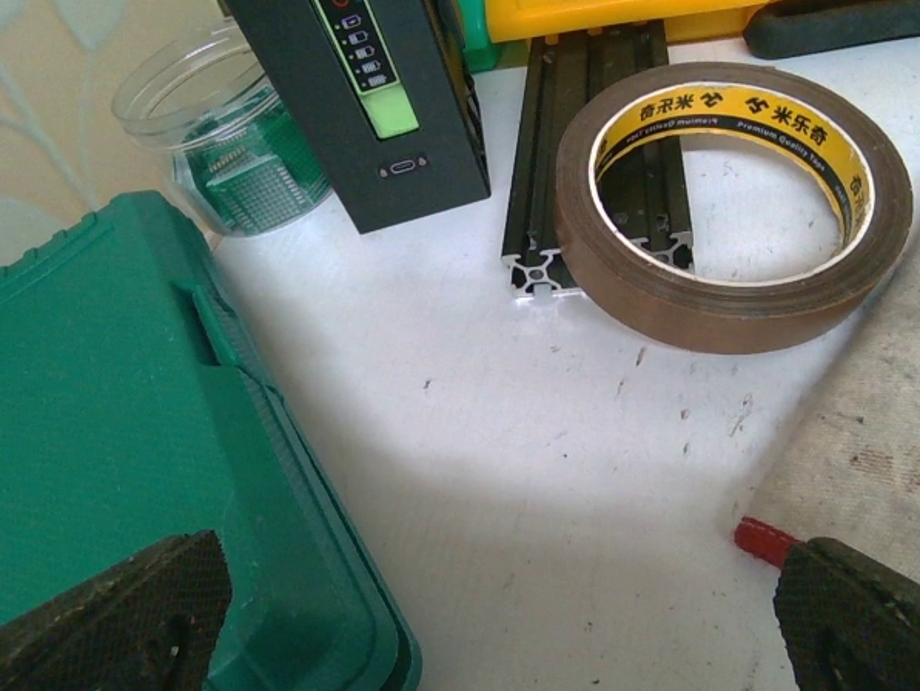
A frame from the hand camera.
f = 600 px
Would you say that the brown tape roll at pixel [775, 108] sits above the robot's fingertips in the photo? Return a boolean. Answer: True.
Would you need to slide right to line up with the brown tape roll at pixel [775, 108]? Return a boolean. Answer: True
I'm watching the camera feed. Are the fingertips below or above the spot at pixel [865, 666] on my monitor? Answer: Above.
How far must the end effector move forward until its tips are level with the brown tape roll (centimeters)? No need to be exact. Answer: About 13 cm.
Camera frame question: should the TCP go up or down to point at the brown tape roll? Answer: Up.
